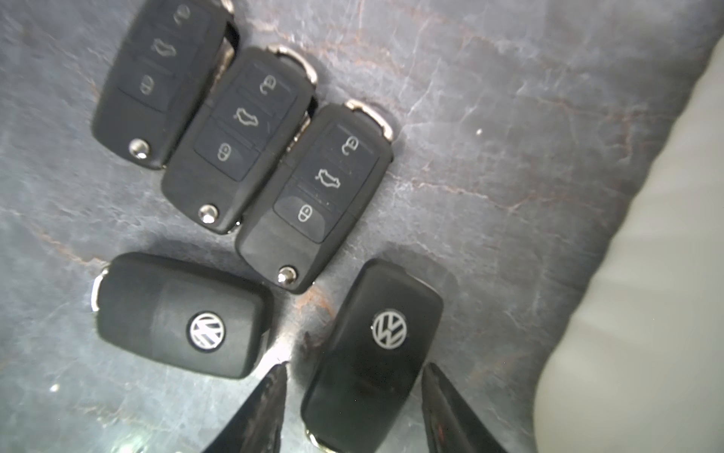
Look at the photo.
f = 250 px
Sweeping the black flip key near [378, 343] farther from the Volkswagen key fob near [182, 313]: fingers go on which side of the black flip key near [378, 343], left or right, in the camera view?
left
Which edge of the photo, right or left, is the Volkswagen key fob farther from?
right
